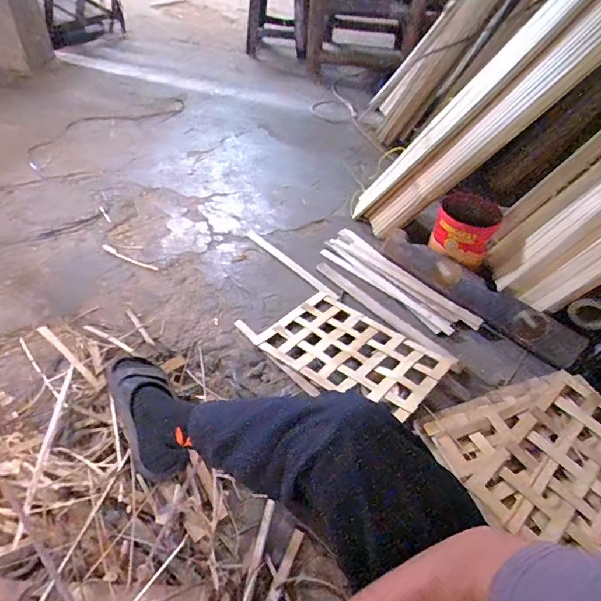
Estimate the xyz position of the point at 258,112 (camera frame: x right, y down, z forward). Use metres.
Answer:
(-0.164, -0.742, 1.706)

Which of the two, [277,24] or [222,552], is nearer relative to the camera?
[222,552]

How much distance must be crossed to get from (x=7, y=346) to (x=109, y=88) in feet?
4.833

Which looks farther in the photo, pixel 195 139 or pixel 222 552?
pixel 195 139

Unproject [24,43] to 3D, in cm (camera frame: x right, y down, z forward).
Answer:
(-120.1, -111.7, 188.1)

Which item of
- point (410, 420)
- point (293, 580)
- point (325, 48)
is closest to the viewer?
point (293, 580)

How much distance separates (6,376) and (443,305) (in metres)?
0.909

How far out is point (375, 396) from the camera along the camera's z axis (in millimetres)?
803

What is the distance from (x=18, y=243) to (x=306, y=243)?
2.463ft

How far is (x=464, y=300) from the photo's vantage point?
979 millimetres

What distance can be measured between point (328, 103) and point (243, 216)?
87.2 cm

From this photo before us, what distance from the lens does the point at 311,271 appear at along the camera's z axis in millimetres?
1091

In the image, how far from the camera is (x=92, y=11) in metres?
2.243

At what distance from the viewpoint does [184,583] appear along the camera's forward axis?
0.590 metres

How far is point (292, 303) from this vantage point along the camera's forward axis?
1.003m

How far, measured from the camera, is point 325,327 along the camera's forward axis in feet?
3.100

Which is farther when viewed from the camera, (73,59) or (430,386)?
(73,59)

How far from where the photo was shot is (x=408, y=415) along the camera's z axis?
29.70 inches

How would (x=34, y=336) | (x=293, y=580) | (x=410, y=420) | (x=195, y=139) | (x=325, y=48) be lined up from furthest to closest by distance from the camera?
(x=325, y=48)
(x=195, y=139)
(x=34, y=336)
(x=410, y=420)
(x=293, y=580)

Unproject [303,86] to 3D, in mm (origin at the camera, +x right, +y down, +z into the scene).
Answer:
(15, -1008, 2039)

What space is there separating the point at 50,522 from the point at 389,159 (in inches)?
49.13

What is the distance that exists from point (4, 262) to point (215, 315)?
567 mm

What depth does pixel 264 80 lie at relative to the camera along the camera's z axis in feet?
6.862
